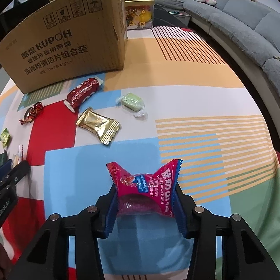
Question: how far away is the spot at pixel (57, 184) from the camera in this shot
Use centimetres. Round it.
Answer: I'd estimate 13 centimetres.

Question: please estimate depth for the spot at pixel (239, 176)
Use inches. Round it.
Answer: The camera is 5 inches from the spot at pixel (239, 176).

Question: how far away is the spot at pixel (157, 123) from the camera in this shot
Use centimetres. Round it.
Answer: Its depth is about 16 centimetres.

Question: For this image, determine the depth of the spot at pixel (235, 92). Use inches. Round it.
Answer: Maybe 7 inches.

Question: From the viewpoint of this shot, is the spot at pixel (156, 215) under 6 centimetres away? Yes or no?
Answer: no

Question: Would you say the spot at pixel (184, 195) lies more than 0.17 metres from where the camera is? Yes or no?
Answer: no

